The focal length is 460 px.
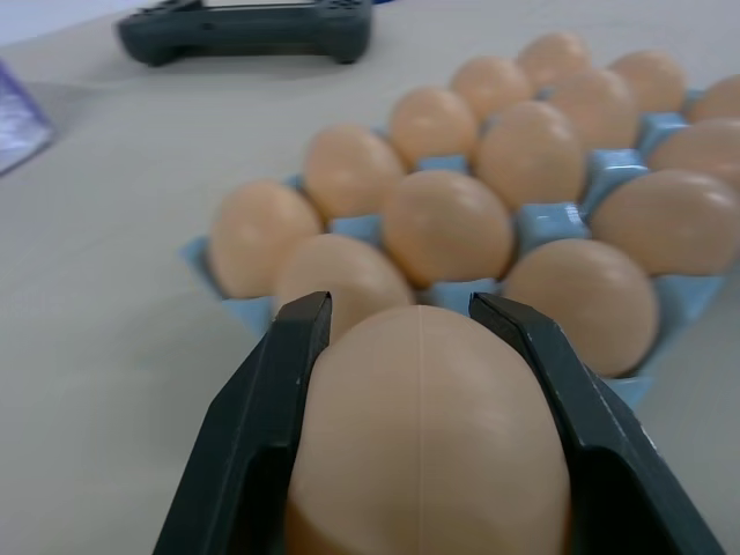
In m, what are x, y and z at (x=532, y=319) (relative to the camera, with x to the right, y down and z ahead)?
(0.029, 0.007, 0.081)

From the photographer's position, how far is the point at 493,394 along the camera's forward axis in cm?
6.3

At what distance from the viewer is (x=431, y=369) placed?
65 mm

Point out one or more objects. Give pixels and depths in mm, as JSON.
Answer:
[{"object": "light-blue egg carton", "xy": [553, 219], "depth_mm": 160}]

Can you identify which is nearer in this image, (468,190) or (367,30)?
(468,190)

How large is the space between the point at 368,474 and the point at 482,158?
0.467ft

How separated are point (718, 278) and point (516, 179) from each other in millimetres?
72

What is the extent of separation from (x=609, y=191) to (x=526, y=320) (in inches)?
4.56

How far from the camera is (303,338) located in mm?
75

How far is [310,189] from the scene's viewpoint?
0.613 feet

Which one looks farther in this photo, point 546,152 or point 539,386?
point 546,152

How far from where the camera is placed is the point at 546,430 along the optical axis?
0.204 feet

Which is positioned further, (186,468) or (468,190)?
(468,190)

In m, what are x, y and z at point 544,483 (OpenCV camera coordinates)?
(0.022, 0.027, 0.058)

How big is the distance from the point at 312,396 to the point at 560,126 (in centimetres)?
14.5

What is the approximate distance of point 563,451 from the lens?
0.203 feet

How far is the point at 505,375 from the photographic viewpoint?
0.066 m

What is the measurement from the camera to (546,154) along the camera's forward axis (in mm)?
162
